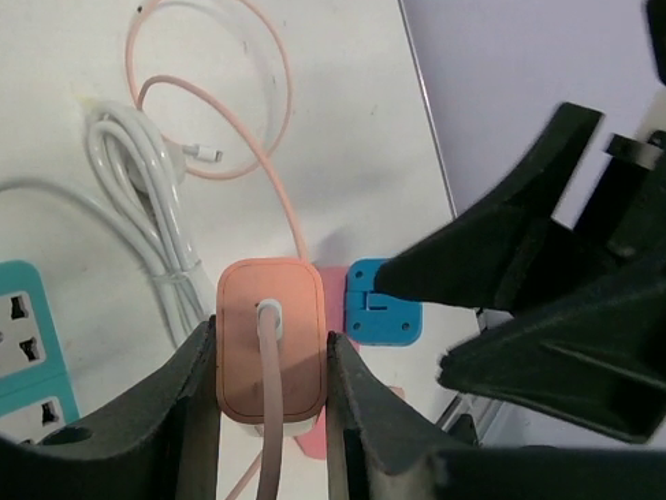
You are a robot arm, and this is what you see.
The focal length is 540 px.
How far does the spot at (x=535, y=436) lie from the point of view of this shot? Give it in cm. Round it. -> 80
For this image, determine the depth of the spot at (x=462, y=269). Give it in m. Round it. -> 0.25
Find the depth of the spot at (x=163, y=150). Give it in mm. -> 285
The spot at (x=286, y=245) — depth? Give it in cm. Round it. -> 42
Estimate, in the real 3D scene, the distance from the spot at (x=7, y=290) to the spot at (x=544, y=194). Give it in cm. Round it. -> 24
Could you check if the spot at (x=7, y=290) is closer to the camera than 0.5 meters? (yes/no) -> Yes
